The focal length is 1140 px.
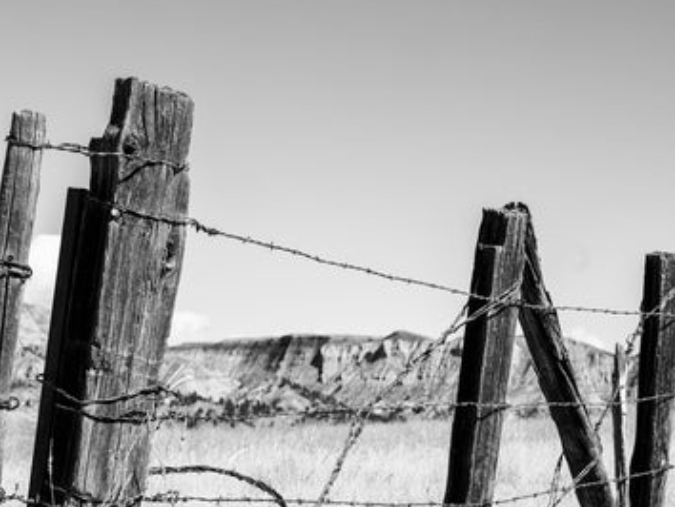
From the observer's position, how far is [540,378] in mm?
5406

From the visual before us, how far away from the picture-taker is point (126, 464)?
315 centimetres

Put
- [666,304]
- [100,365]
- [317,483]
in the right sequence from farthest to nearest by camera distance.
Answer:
[317,483] > [666,304] > [100,365]

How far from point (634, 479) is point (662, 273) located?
1.07m

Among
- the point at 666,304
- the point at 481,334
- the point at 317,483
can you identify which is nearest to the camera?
the point at 481,334

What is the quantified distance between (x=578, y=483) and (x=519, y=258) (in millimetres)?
1387

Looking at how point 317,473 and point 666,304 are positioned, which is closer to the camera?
point 666,304

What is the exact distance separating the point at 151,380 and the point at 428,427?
2214cm

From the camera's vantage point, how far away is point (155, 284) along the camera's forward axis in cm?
315

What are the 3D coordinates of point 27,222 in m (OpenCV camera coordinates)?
(-0.81, -0.08, 2.95)

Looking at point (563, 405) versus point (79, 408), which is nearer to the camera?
point (79, 408)

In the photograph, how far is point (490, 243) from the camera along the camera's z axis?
4739mm

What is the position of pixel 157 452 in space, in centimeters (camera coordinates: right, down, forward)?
(-220, 243, 1375)

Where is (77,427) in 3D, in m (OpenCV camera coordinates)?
(-0.71, 0.48, 3.08)

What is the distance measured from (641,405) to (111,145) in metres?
3.79

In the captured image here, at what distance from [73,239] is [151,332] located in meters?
0.35

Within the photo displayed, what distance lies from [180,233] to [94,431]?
23.7 inches

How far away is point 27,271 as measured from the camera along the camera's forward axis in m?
2.97

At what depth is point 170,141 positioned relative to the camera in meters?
3.18

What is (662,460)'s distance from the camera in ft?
19.6

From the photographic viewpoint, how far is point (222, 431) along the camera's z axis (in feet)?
75.3

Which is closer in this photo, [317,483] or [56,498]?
[56,498]

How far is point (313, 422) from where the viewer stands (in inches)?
1061
